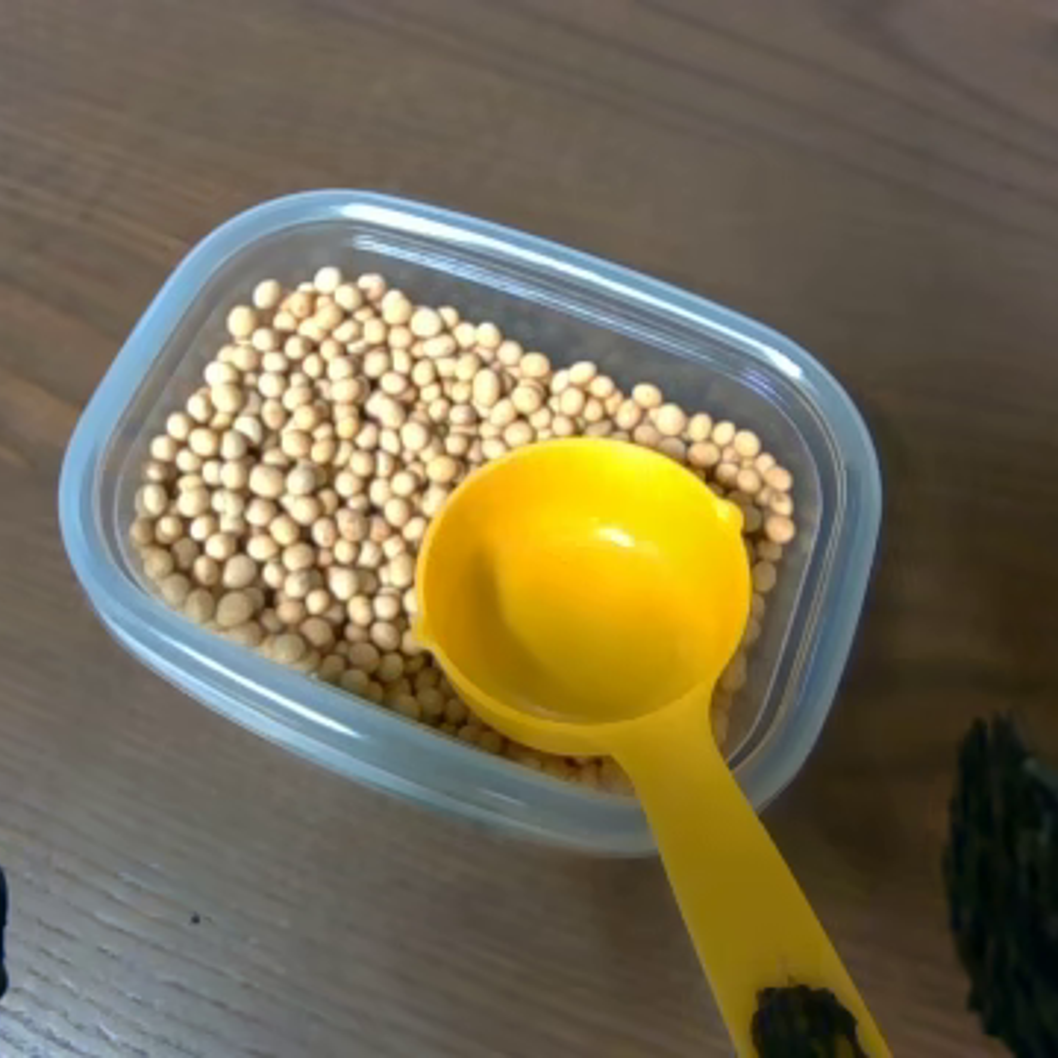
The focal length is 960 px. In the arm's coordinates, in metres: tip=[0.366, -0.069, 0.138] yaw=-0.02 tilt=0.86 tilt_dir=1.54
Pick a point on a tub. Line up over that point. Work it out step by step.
Tub: at (392, 745)
Spot straight below the gripper: (431, 923)
Offset right in the picture ≈ -0.008 m
Offset up in the picture ≈ 0.028 m
Picture right, in the arm's axes = (cos(yaw), sin(yaw)) = (cos(-0.02), sin(-0.02)) = (1.000, -0.020)
Picture up, in the arm's axes = (-sin(yaw), cos(yaw)) = (0.020, 1.000)
Move = offset right × picture right + offset up × picture up = -0.008 × (1.000, -0.020) + 0.028 × (0.020, 1.000) = (-0.007, 0.028) m
Goal = tip + move = (0.366, -0.069) + (-0.007, 0.028) = (0.359, -0.041) m
Distance to move = √((-0.007)² + 0.028²) = 0.029 m
Lined up to begin with (within 0.02 m)? 0.029 ≥ 0.02, so no
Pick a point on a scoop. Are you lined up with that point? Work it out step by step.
Scoop: at (595, 601)
Spot straight below the gripper: (431, 923)
Offset right in the picture ≈ 0.036 m
Offset up in the picture ≈ 0.065 m
Picture right, in the arm's axes = (cos(yaw), sin(yaw)) = (cos(-0.02), sin(-0.02)) = (1.000, -0.020)
Picture up, in the arm's axes = (-sin(yaw), cos(yaw)) = (0.020, 1.000)
Move = offset right × picture right + offset up × picture up = 0.036 × (1.000, -0.020) + 0.065 × (0.020, 1.000) = (0.037, 0.064) m
Goal = tip + move = (0.366, -0.069) + (0.037, 0.064) = (0.403, -0.005) m
Distance to move = √(0.037² + 0.064²) = 0.074 m
Lined up (within 0.02 m)? 0.074 ≥ 0.02, so no
